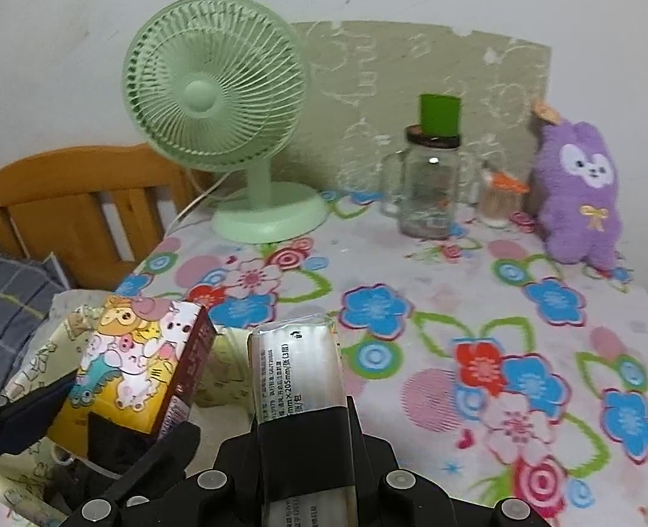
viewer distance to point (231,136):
0.38m
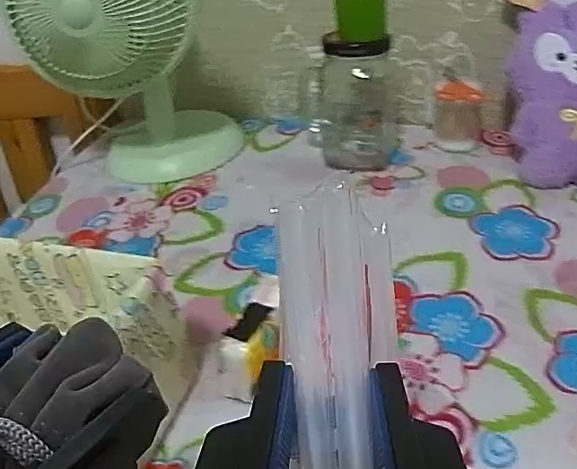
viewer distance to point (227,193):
0.57m
